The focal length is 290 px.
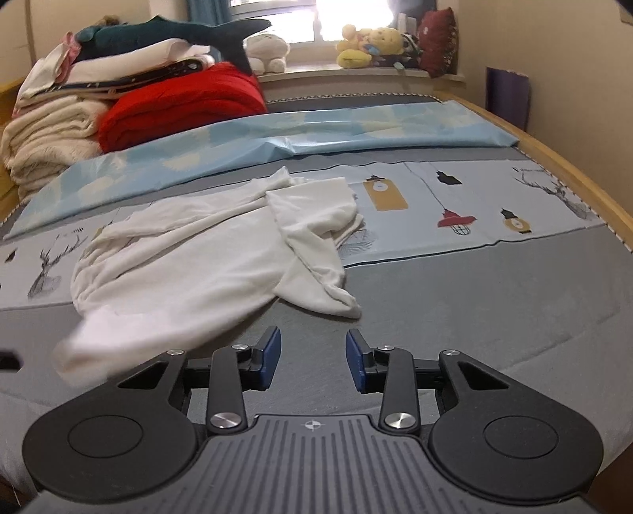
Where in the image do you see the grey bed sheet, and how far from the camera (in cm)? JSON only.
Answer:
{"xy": [495, 308], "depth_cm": 33.5}

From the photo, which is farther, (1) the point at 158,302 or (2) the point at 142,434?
(1) the point at 158,302

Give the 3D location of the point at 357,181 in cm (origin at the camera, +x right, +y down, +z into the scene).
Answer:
(9.4, -18.0, 60.5)

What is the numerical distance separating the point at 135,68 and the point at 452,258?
1104 mm

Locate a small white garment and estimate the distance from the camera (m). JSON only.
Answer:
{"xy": [206, 261], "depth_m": 0.432}

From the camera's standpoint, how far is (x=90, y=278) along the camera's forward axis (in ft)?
1.40

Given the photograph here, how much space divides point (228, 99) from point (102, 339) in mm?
768

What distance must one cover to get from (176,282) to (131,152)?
674 mm

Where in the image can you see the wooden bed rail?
[574, 174]

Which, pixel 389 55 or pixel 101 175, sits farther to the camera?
pixel 389 55

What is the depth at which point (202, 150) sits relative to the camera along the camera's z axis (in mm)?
776

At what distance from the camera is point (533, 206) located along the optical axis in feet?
1.65

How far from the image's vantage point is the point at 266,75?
117.9cm

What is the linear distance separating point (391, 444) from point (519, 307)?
38.7 centimetres

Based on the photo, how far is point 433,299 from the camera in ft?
1.19

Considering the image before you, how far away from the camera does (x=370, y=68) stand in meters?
1.18

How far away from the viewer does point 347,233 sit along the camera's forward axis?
0.47 m

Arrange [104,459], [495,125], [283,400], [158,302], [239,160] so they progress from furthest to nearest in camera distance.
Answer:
[495,125]
[239,160]
[158,302]
[283,400]
[104,459]

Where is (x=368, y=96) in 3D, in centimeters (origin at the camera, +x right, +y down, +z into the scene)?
(25.7, -79.0, 120.1)

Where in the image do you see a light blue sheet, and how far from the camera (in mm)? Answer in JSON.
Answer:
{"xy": [317, 135], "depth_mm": 795}

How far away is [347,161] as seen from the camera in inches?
27.04
